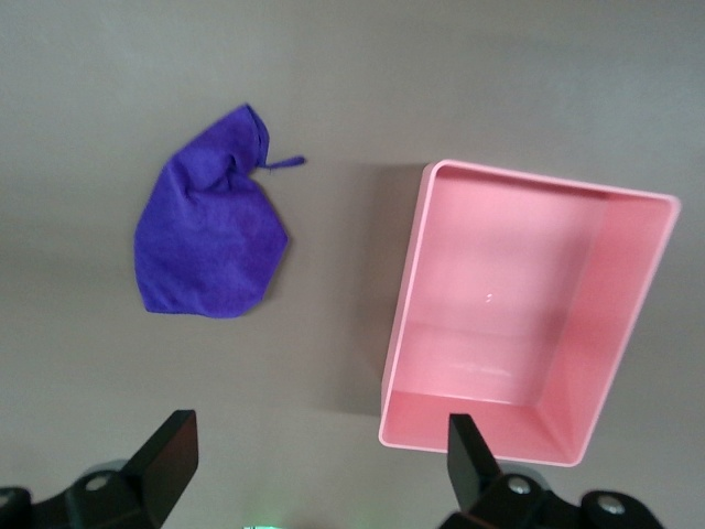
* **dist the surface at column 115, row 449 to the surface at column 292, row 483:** 260 mm
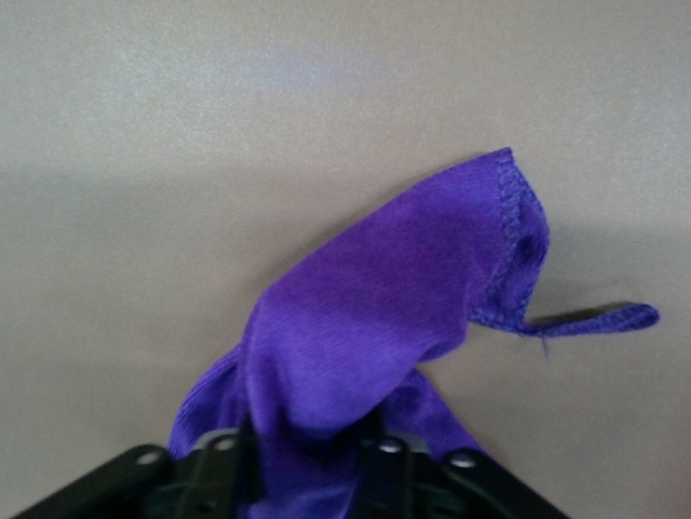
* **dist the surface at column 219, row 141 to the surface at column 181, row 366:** 87 mm
